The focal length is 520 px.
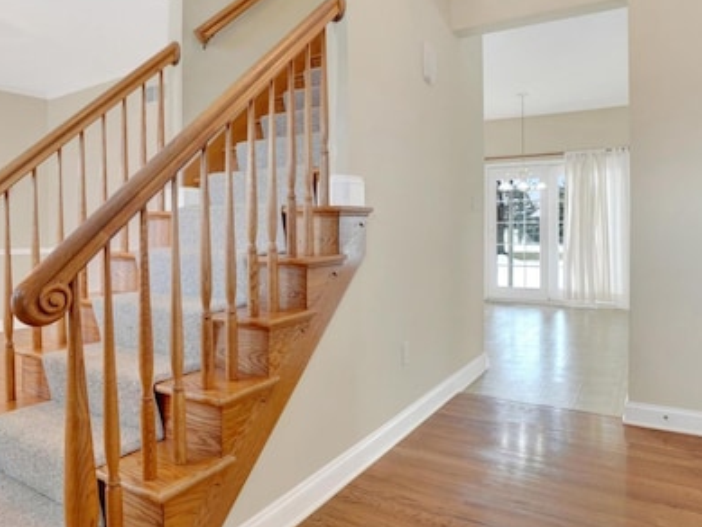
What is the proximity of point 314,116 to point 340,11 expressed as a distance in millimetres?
577

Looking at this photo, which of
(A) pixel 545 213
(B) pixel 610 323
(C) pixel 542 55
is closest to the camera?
(C) pixel 542 55

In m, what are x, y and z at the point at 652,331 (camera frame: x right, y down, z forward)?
(1.60, 0.35, 2.83)

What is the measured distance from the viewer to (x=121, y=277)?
2.49 meters

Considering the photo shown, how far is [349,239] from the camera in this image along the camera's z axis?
2166 mm

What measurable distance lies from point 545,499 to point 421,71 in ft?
6.97

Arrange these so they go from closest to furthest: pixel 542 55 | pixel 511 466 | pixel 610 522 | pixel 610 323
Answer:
pixel 610 522
pixel 511 466
pixel 542 55
pixel 610 323

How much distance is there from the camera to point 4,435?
69.5 inches

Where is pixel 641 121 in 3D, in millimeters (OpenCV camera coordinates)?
(1552, -764, 2780)

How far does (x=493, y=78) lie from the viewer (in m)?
5.52

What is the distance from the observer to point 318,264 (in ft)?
6.36

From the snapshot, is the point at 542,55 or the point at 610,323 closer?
the point at 542,55

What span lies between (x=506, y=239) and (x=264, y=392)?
6.62 metres

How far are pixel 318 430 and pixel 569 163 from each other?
6.20 metres

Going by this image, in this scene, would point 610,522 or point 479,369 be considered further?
point 479,369

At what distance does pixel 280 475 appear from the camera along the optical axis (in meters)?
1.87

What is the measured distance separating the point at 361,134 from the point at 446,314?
1456 mm

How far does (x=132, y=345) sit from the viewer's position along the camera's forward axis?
2.02 meters

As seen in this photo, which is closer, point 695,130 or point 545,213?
point 695,130

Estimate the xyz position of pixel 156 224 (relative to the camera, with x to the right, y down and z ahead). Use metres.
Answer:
(-1.04, -0.21, 2.72)

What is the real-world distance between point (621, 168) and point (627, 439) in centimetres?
503

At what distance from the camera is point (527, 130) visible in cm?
737

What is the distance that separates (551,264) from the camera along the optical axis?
7387 millimetres
